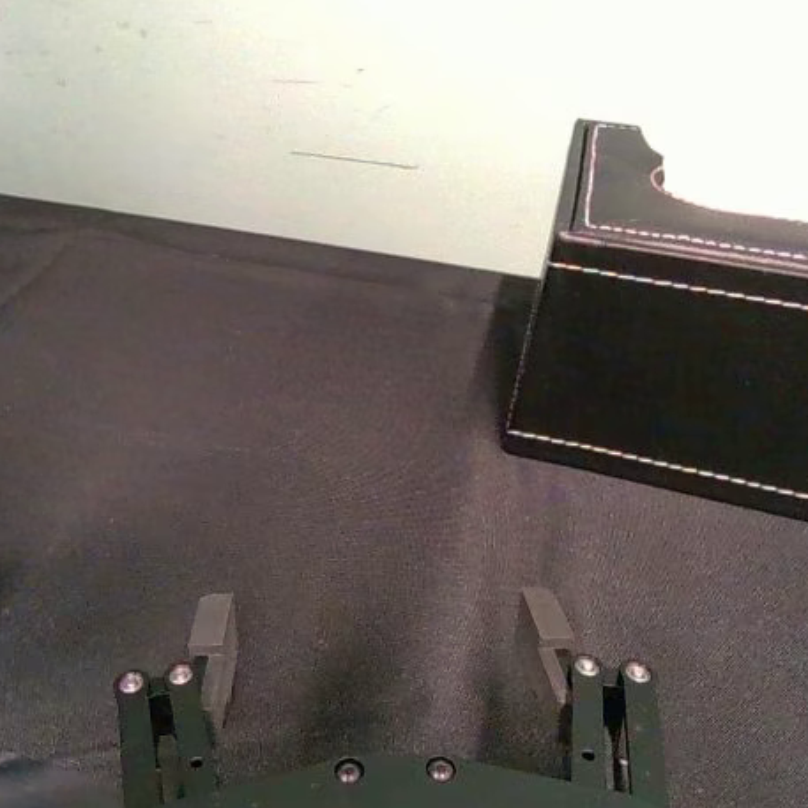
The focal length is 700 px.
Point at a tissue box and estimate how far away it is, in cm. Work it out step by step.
Pixel: (708, 349)
Edges: (695, 492), (757, 218)
Size in pixels = sqrt((757 - 695)^2 + (492 - 218)^2) = 281 px
True size: about 10.0 cm
Depth = focal length * true size / size in pixels = 700 * 10.0 / 281 = 24.9 cm
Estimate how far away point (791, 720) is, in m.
0.20
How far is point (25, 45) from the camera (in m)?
0.68
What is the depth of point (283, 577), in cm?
23.2
